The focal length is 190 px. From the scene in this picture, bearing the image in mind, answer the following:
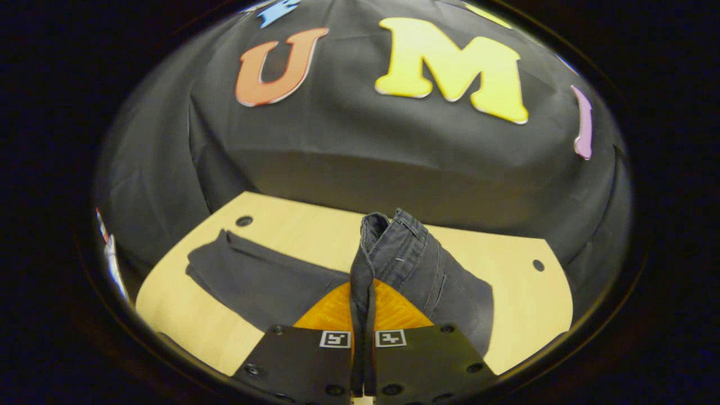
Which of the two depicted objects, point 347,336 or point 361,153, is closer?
point 347,336

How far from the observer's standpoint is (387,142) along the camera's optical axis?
0.372m

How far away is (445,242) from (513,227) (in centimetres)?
26.9

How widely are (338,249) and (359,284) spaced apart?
0.847 ft

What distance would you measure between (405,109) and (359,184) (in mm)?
235

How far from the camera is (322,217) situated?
477 mm

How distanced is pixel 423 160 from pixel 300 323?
39.4 centimetres

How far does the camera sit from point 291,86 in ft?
1.094

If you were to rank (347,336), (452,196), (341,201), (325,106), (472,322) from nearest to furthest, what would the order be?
(347,336) → (472,322) → (325,106) → (452,196) → (341,201)

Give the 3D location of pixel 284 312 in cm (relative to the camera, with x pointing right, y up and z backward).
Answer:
(-11.9, -18.5, -21.5)

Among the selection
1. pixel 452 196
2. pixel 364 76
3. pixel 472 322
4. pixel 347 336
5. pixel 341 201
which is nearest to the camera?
pixel 347 336

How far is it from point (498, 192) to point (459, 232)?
0.167 meters

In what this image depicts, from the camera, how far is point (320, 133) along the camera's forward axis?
0.394 m

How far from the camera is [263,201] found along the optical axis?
53.1 centimetres

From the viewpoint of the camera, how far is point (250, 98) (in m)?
0.345

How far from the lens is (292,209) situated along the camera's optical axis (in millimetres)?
503

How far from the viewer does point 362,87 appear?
1.039ft

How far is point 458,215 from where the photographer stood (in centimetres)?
43.9

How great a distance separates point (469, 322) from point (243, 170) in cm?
72.0

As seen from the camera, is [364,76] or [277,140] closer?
[364,76]

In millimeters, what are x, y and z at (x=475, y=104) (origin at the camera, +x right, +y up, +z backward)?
(248, 253, -272)

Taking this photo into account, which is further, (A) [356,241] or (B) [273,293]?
(A) [356,241]

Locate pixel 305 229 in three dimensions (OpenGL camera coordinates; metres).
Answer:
(-0.139, -0.062, -0.428)
